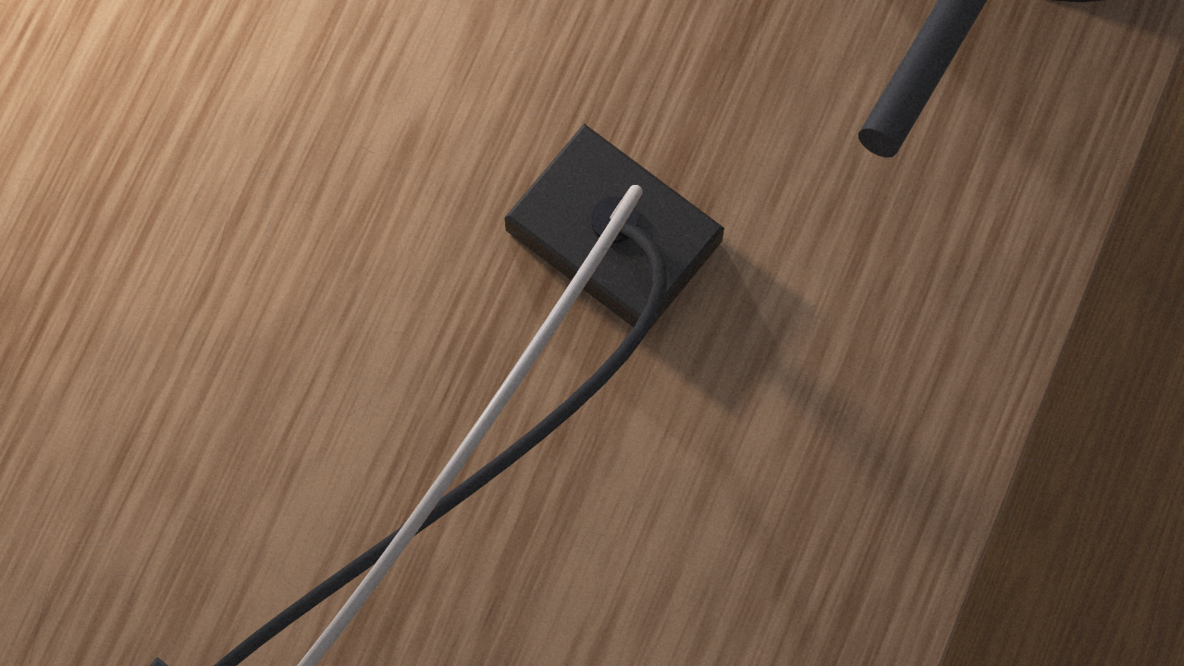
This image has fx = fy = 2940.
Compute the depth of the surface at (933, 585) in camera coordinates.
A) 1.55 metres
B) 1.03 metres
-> A
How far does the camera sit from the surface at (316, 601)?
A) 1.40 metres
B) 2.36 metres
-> A
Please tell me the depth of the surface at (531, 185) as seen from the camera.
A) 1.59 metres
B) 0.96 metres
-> A
